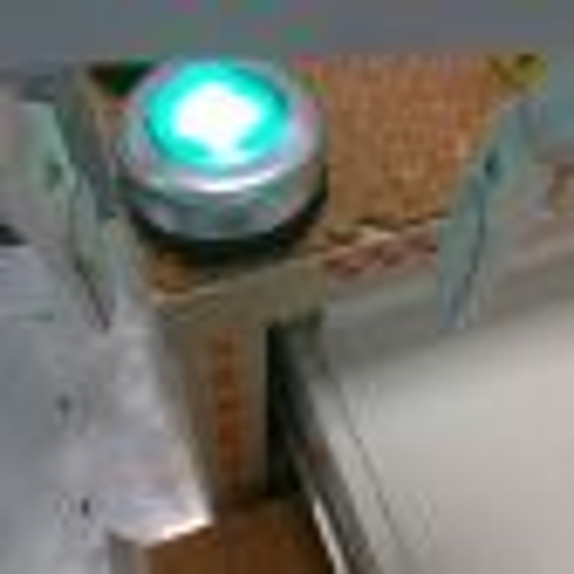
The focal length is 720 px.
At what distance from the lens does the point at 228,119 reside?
0.224 m

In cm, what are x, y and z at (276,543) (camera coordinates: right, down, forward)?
(-0.9, 14.0, 39.5)

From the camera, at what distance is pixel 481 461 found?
12.72 inches

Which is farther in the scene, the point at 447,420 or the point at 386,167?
the point at 447,420

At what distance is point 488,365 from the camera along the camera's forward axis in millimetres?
347

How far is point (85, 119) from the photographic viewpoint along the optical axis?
129.9 centimetres

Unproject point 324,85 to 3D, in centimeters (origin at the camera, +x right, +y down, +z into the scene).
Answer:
(1.2, -8.2, 28.9)

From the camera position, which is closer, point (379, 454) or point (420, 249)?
point (420, 249)

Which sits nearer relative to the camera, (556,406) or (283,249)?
(283,249)

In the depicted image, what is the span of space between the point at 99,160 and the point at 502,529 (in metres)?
1.148

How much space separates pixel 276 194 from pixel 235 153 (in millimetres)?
18

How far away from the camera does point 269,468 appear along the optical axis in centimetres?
43.1

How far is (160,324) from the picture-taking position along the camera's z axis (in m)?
0.261

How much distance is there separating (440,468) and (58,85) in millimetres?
1178

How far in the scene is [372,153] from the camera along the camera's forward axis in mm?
270

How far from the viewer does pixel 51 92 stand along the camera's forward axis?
4.260 ft

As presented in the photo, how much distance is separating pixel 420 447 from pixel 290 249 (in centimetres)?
13.0

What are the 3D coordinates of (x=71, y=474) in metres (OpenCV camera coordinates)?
(-0.200, 0.169, 0.654)

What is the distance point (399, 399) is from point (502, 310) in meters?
0.073

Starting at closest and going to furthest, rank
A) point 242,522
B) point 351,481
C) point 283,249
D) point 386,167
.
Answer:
point 283,249
point 386,167
point 351,481
point 242,522

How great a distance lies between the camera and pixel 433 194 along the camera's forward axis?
26.0 cm

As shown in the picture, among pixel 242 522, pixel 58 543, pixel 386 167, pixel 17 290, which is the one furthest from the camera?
pixel 17 290

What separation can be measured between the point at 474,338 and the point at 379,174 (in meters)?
0.126
